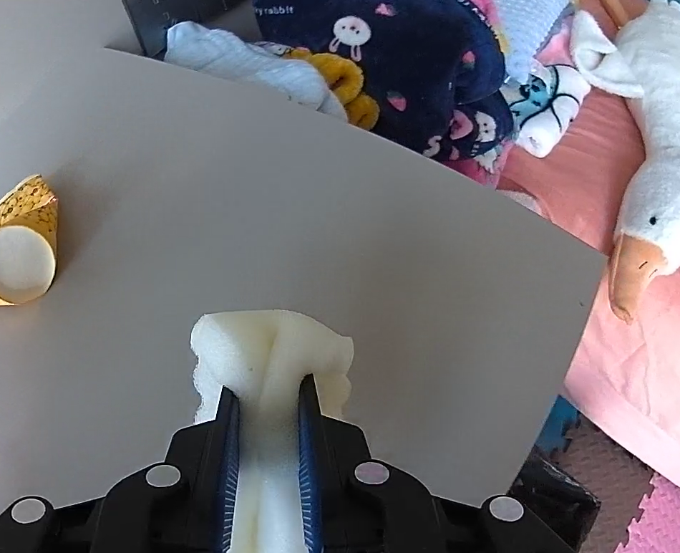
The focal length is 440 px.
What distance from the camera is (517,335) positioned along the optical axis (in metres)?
0.208

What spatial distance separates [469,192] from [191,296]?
0.557ft

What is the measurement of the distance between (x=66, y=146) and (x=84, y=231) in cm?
10.3

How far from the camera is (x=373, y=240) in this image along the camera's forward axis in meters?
0.237

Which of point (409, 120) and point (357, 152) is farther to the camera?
point (409, 120)

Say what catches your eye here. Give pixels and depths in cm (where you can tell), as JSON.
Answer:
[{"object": "navy blanket", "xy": [383, 36], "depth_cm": 39.1}, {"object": "white goose plush", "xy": [662, 122]}]

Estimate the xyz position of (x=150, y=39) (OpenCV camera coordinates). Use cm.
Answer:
(-20.6, -27.5, 41.6)

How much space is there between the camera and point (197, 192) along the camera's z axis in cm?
26.0

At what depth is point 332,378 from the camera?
0.115 m

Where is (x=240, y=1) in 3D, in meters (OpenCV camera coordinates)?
(-0.118, -0.366, 0.491)

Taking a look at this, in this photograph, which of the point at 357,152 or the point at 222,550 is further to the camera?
the point at 357,152

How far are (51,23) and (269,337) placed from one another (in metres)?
0.418

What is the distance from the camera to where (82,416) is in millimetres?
190

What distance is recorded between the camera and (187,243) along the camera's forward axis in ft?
0.789

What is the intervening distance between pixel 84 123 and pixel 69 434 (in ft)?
0.836

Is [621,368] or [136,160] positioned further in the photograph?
[621,368]

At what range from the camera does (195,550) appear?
2.33 inches

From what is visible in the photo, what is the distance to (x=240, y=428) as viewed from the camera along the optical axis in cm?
10.2
